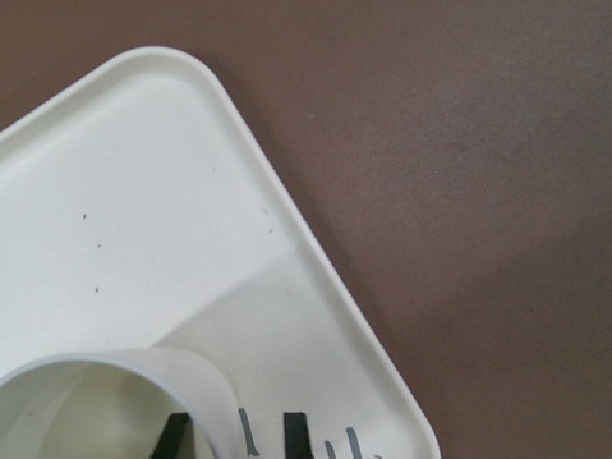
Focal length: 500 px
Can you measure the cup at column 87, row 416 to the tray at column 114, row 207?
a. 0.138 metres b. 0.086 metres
b
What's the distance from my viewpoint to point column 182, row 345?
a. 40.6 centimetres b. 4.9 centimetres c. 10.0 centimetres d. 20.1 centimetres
d
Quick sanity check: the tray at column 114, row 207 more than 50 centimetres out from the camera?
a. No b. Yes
a
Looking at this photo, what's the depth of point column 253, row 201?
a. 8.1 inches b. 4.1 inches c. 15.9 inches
a
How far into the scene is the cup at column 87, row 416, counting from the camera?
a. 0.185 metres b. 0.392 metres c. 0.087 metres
a
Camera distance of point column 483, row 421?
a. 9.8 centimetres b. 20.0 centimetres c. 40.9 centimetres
b
